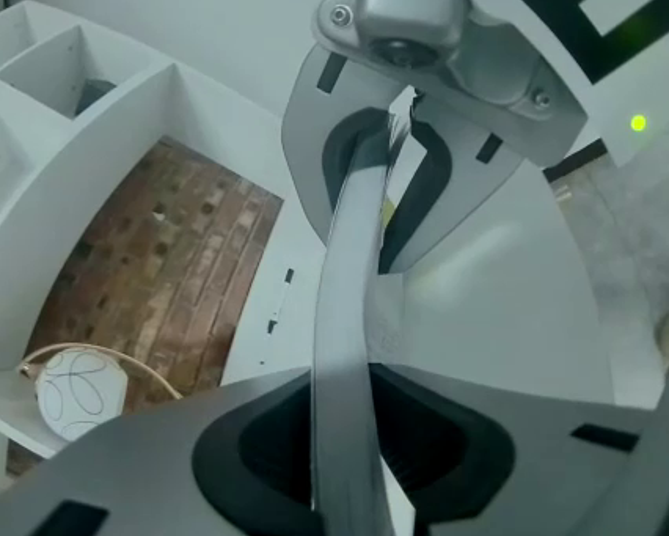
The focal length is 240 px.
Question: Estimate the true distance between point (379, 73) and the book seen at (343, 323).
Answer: Roughly 9.3 centimeters in a straight line.

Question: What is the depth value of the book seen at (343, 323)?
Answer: I'd estimate 9.4 centimeters.

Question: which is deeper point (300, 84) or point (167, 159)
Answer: point (167, 159)

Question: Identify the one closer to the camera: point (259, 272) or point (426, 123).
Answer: Looks like point (426, 123).

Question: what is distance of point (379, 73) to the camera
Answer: 6.4 centimeters.

